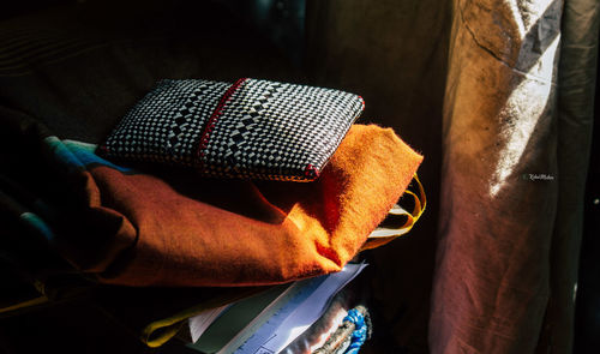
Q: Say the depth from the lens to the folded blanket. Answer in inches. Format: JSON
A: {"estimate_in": 22.5}
